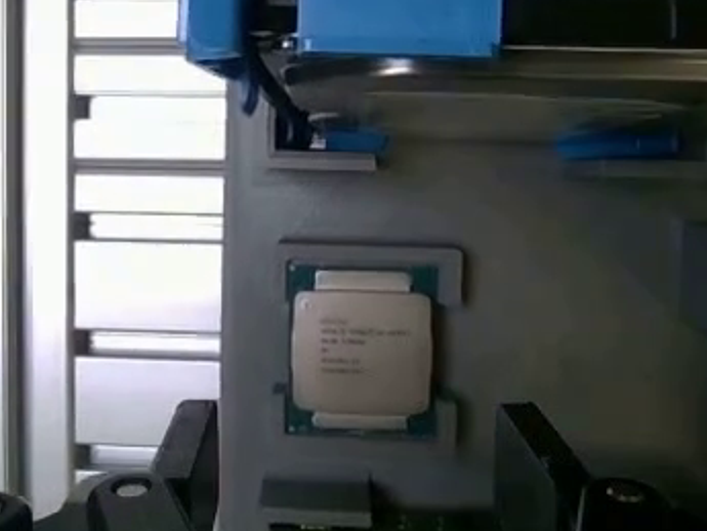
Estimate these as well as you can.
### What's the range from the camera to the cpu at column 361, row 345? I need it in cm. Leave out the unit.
24.7

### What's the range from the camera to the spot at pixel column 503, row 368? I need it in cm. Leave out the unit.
26.3

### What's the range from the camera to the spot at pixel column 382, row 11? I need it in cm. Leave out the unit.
9.9

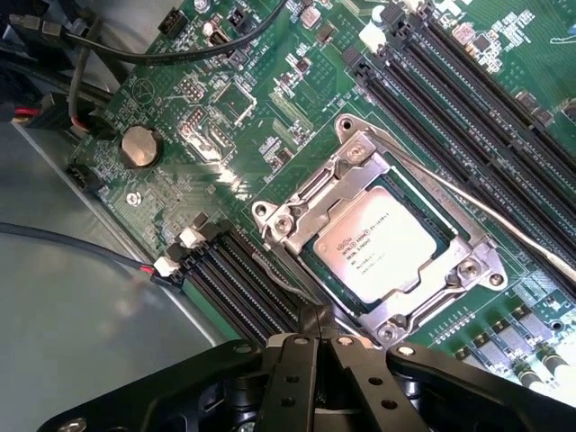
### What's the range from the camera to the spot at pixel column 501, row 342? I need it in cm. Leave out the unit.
15.6

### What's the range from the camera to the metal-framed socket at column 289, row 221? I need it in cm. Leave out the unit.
16.4

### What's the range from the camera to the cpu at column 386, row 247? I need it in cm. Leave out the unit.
15.5

